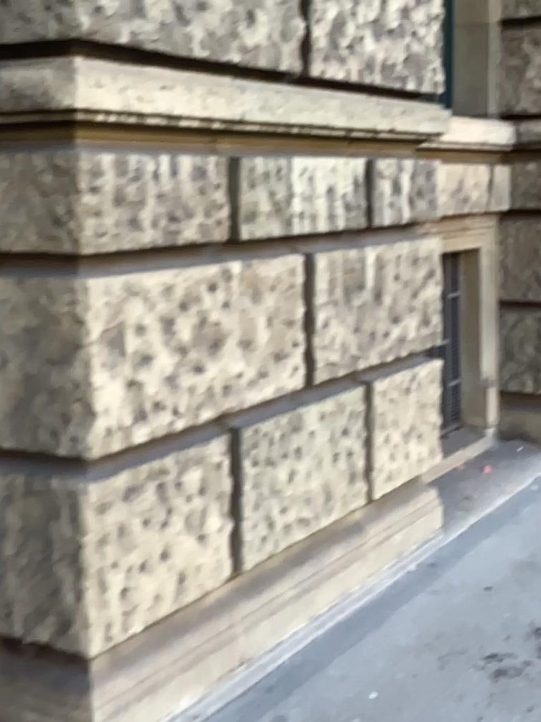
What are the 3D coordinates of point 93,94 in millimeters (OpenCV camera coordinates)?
(-439, -659, 2827)

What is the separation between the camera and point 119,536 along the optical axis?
3.05m

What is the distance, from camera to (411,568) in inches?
173

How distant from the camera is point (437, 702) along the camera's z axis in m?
3.35

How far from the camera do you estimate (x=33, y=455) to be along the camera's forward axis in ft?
9.78

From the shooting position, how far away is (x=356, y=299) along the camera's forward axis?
4.11m

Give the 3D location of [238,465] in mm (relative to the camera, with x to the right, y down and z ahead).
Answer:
(-95, 314, 3495)

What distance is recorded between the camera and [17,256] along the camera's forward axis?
289 cm

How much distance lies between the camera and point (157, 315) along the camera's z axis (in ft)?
10.1

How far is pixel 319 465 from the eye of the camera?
3.94 meters

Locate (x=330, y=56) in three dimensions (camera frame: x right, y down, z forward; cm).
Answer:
(20, -101, 379)

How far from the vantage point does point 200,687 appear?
3365mm

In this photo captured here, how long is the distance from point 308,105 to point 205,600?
1571mm
